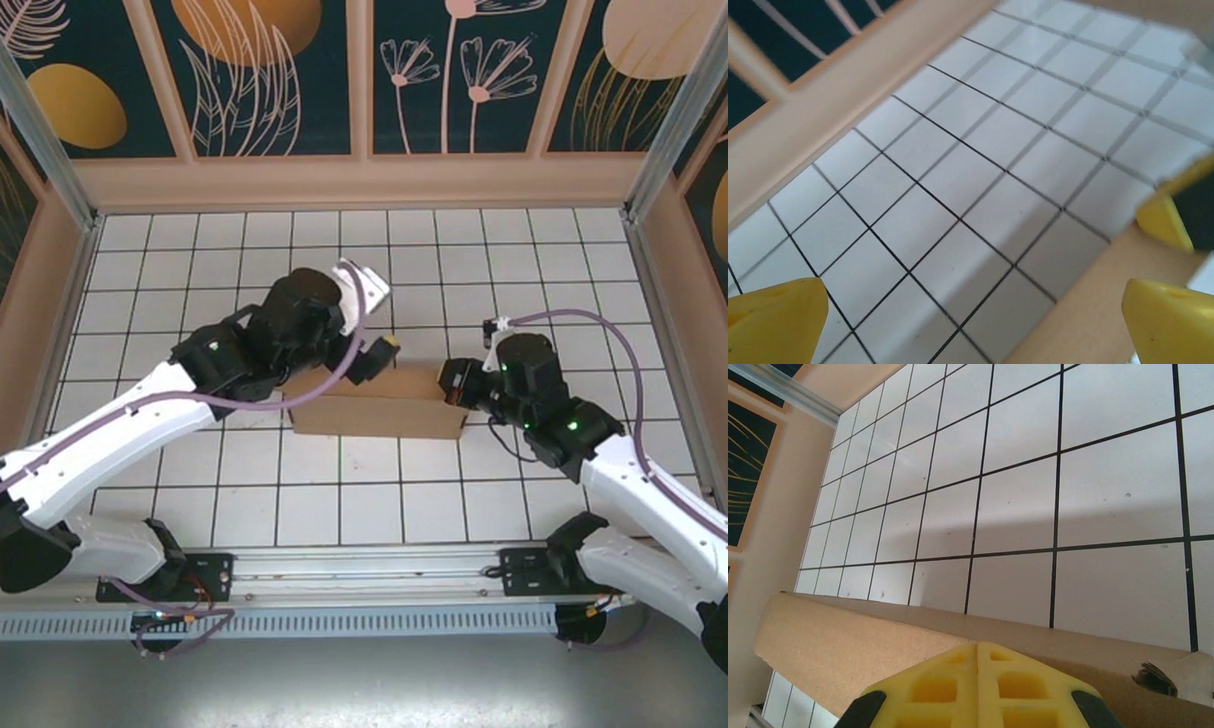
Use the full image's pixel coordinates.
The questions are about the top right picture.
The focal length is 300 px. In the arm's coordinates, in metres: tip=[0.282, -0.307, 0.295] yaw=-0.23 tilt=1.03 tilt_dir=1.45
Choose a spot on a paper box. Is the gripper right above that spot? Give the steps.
Paper box: pixel (1092, 303)
Going straight down, the gripper lands at: (1021, 349)
Offset right in the image: about 0.057 m
Offset up in the image: about 0.016 m
Image right, in the arm's axes = (cos(yaw), sin(yaw)) = (cos(-0.23), sin(-0.23)) = (0.974, -0.228)
Image up, in the arm's axes = (-sin(yaw), cos(yaw)) = (0.228, 0.974)
Move = offset right * image right + offset up * image up = 0.057 * (0.974, -0.228) + 0.016 * (0.228, 0.974) = (0.059, 0.003) m
New position = tip + move = (0.282, -0.307) + (0.059, 0.003) = (0.341, -0.304) m
Distance to move = sqrt(0.059^2 + 0.003^2) = 0.059 m
Lined up (within 0.02 m)? 0.059 >= 0.02, so no
